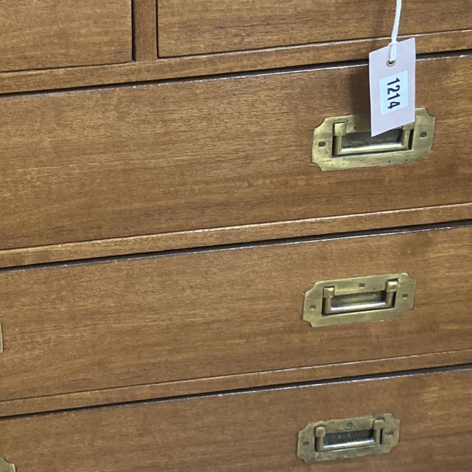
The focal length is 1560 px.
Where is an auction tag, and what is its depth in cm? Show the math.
Pixel: (392, 86)
Edge pixels: (389, 128), (401, 39)
Size in the image = sqrt((401 - 389)^2 + (128 - 39)^2) = 90 px
Physical size ≈ 6.9 cm
Distance from the camera = focal length * physical size / size in the image = 1560 * 6.9 / 90 = 119.6 cm
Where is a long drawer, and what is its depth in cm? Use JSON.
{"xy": [121, 162], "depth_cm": 120.4}
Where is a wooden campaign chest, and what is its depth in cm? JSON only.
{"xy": [115, 119], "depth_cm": 118.6}
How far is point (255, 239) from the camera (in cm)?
126.0
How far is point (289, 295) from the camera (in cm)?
129.1
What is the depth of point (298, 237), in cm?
126.7
